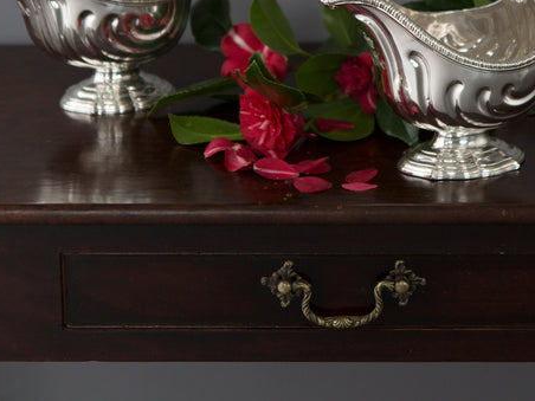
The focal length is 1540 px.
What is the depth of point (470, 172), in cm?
103.0
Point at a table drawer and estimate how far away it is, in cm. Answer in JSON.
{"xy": [345, 290], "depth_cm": 101.1}
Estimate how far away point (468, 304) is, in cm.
101.1
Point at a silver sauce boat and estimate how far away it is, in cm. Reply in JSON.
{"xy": [463, 63], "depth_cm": 99.8}
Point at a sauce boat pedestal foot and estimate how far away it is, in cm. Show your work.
Position in the image: (461, 156)
Edges: (398, 161), (522, 153)
Size in the image = √((522 − 398)² + (161 − 153)²) = 124 px
Physical size ≈ 8.4 cm
Depth = focal length × physical size ÷ size in the image = 1540 × 8.4 ÷ 124 = 104.3 cm
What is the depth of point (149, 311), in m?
1.015
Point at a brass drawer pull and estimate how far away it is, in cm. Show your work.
Position in the image: (301, 286)
Edges: (274, 295), (426, 282)
Size in the image = √((426 − 274)² + (295 − 282)²) = 153 px
Physical size ≈ 10.0 cm
Depth = focal length × physical size ÷ size in the image = 1540 × 10.0 ÷ 153 = 100.7 cm
